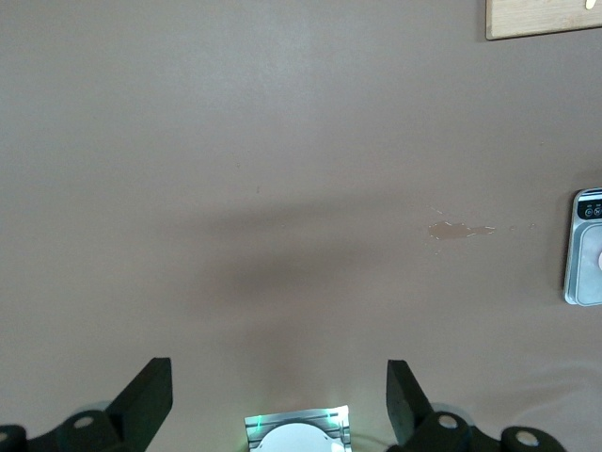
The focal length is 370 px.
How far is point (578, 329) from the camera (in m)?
0.66
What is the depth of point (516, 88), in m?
0.54
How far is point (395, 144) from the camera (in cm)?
54.9
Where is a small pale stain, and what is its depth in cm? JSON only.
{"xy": [442, 230], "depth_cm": 59.3}
